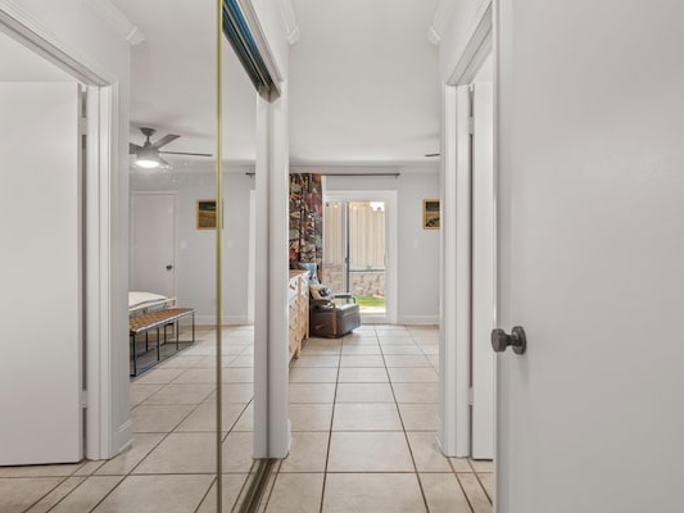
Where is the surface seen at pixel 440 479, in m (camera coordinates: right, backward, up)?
(0.50, -1.94, -1.11)

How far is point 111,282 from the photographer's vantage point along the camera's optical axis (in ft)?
2.55

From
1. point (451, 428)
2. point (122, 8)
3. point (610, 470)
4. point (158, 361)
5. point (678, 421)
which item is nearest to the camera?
point (678, 421)

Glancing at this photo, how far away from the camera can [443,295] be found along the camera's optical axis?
2.15m

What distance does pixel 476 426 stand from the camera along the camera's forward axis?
6.79ft

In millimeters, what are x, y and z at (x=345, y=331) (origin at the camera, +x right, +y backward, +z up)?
(64, -5331, -1018)

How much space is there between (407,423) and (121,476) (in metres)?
2.08

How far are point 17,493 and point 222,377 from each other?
92 cm

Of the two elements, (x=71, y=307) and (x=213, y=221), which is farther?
(x=213, y=221)

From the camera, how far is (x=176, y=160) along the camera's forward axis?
43.4 inches

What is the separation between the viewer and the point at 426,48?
2.59 m

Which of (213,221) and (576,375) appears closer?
(576,375)

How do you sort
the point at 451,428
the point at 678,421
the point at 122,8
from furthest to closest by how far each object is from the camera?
the point at 451,428, the point at 122,8, the point at 678,421

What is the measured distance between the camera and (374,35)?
2438 millimetres

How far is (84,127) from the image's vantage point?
657 mm

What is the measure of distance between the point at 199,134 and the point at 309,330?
4.28m

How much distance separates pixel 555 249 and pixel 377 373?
315cm

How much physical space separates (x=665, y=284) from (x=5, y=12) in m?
0.93

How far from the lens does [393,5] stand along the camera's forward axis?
2.13 m

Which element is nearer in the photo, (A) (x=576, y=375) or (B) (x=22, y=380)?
(B) (x=22, y=380)

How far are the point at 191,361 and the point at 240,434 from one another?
0.66 m

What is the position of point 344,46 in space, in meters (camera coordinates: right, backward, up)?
(0.02, -2.59, 1.39)

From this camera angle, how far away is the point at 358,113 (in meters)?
3.90
